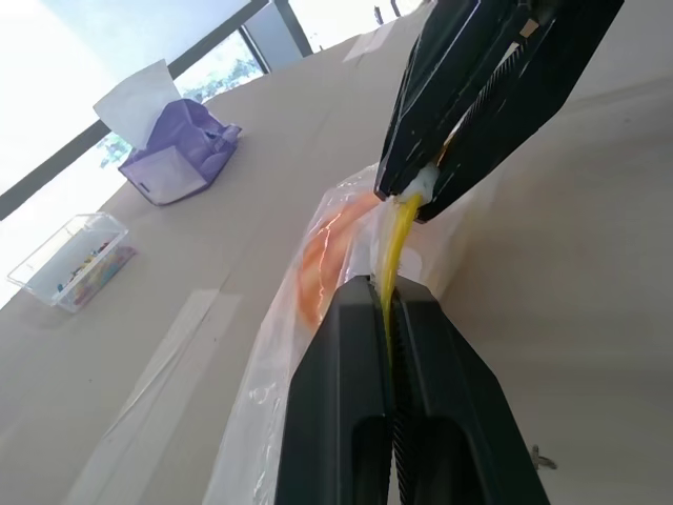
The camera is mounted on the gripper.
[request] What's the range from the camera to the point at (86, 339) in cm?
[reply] 35.6 centimeters.
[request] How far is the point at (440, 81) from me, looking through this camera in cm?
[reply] 8.0 centimeters.
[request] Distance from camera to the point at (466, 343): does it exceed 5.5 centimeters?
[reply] Yes.
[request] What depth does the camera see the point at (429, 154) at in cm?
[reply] 8.9 centimeters.
